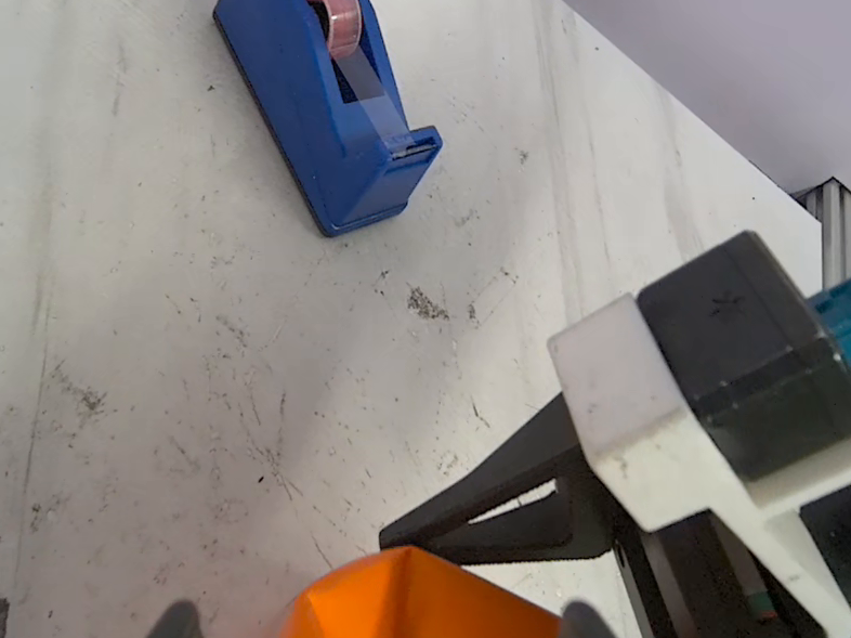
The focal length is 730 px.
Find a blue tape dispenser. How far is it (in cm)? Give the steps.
Location: (295, 13)
Opposite edges: (257, 105), (383, 42)
Size in the image = √((383 − 257)² + (105 − 42)²) = 141 px
Real size ≈ 7.8 cm
Depth = focal length × real size ÷ size in the image = 730 × 7.8 ÷ 141 = 40.4 cm
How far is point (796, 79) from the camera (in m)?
0.678
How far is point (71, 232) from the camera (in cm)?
34.1
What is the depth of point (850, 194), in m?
0.745
